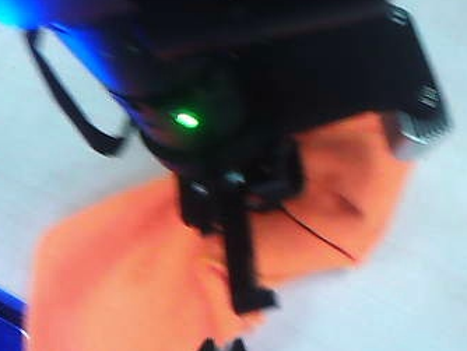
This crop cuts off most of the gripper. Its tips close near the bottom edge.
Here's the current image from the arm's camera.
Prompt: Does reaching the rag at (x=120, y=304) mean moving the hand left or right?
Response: left

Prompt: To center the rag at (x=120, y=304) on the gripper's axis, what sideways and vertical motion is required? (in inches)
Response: 3.2 left and 7.5 down

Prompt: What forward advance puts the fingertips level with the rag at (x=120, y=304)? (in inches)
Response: 6.8

